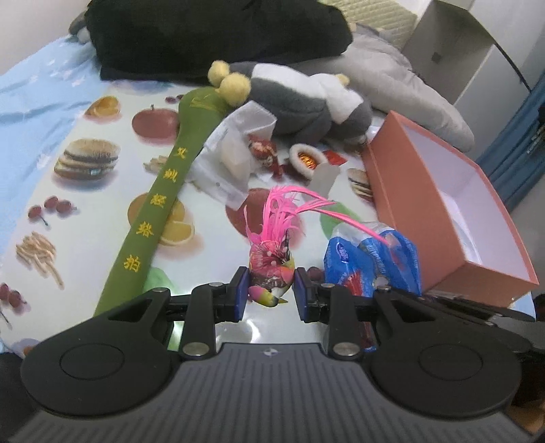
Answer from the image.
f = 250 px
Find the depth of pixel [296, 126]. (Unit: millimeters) The camera is 384 mm from pixel [296, 126].
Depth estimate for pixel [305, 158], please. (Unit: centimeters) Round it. Roughly 39 cm.
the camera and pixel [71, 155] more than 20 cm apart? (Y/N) Y
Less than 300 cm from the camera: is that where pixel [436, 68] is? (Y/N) Y
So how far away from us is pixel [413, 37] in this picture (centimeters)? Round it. Around 143 cm.
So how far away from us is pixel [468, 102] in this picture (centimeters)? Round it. Approximately 139 cm.
